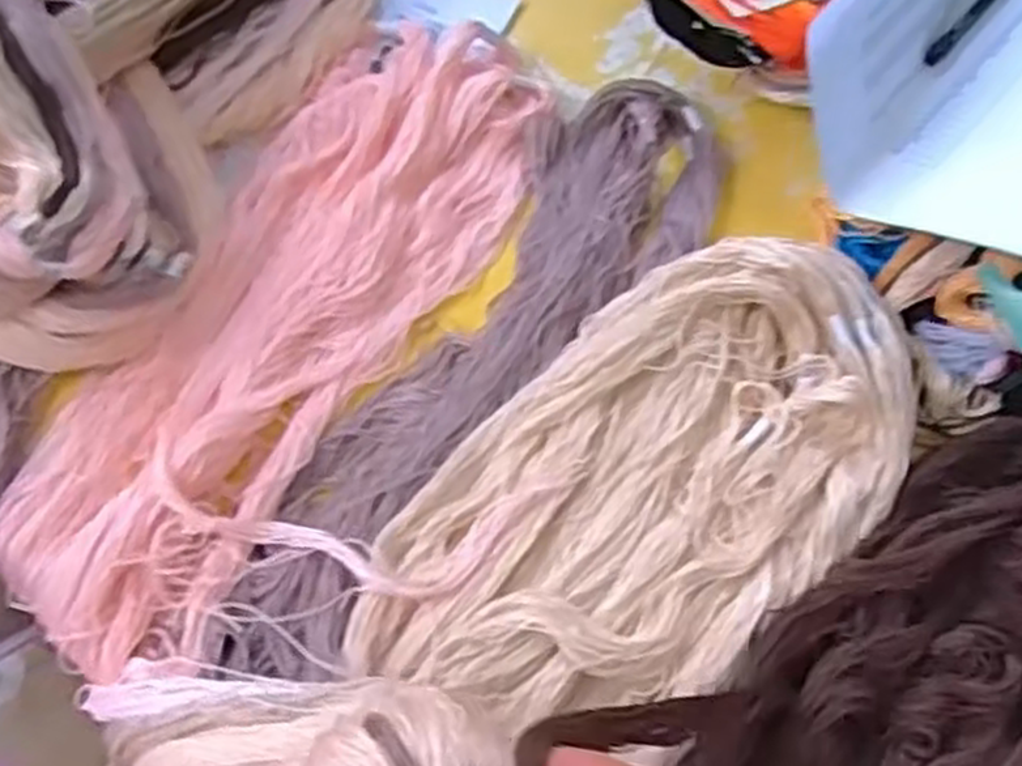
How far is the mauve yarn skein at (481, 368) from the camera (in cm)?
53.9
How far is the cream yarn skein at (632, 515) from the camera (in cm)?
50.1
